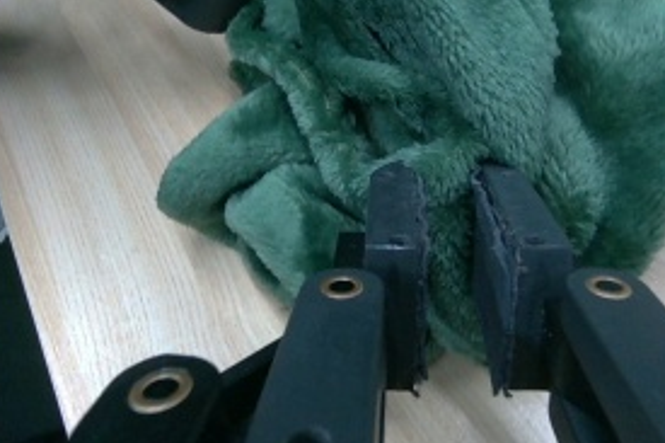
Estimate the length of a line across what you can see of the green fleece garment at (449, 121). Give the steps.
Actual size: about 13.0 cm
Edge pixels: (245, 9), (663, 238)
Size in pixels = sqrt((663 - 245)^2 + (238 - 9)^2) = 477 px
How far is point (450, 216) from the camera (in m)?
0.094
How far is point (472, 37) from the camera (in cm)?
9.2
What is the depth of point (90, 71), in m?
0.225
